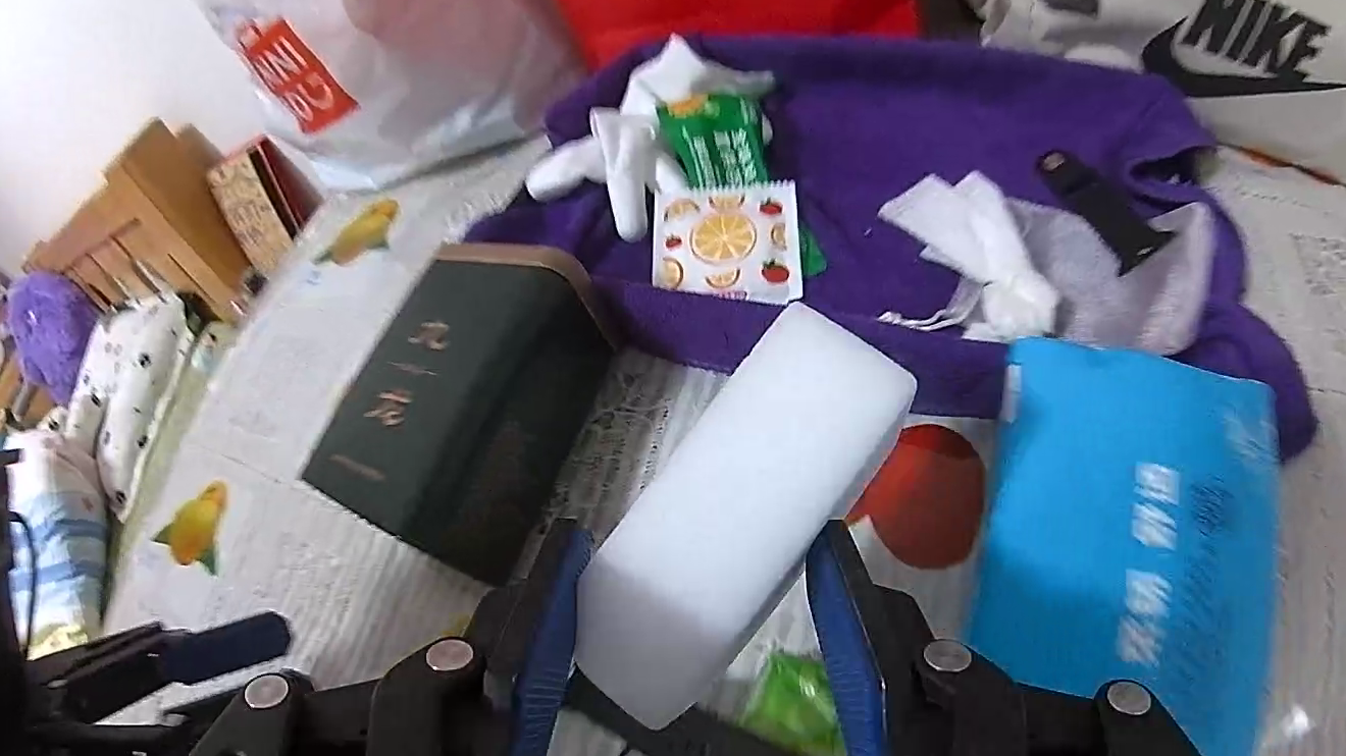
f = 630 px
The white sponge block at 800,425 width? Answer in millimeters. Return JSON.
Answer: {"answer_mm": 29}
Which one is less deep in the scene, the blue tissue pack at 1135,476 or the purple towel at 869,117? Return JSON.
Answer: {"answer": "blue tissue pack"}
Could you estimate how far the white sponge block at 800,425 is from the camera? Answer in millimeters. Return JSON.
Answer: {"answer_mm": 107}
Find the distance between the white cloth at 966,223 and the camera. Answer in millimeters. Return JSON.
Answer: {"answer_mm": 235}
